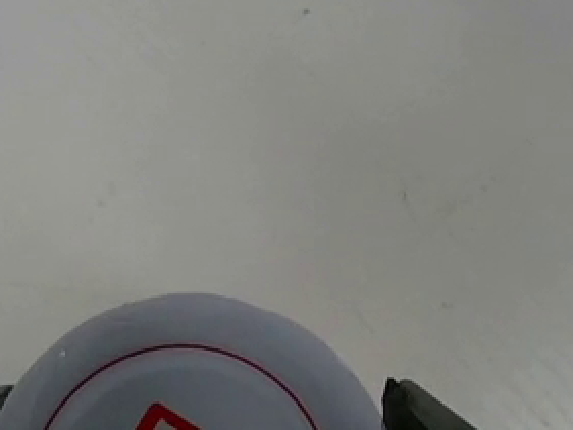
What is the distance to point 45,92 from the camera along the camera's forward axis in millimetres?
241

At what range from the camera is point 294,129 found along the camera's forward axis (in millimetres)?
227

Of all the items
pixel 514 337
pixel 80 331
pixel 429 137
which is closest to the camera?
pixel 80 331

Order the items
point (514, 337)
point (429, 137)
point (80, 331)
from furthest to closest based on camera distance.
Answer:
point (429, 137) → point (514, 337) → point (80, 331)

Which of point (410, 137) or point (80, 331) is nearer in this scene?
point (80, 331)

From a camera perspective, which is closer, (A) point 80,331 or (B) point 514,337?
(A) point 80,331

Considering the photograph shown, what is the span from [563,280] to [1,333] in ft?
0.49

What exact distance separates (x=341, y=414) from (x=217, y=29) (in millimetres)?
156

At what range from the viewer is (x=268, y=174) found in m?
0.22

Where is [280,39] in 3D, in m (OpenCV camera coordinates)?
(-0.002, -0.050, 0.237)

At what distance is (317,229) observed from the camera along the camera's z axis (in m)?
0.22

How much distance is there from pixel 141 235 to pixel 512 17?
118mm

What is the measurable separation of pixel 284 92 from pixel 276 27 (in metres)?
0.02

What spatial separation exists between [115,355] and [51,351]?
1.1 centimetres

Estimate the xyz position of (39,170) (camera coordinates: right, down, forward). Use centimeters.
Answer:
(-7.2, -1.3, 23.2)

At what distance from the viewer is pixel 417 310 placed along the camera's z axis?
0.21m

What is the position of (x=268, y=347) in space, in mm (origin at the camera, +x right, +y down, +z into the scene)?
(-3, 19, 114)

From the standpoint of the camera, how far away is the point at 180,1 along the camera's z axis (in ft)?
0.81

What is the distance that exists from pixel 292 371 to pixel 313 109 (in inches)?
5.00

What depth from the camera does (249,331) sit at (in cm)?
11.5

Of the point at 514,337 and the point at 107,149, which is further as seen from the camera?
the point at 107,149

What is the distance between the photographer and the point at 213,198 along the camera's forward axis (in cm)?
22.3

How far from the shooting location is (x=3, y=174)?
0.23 meters
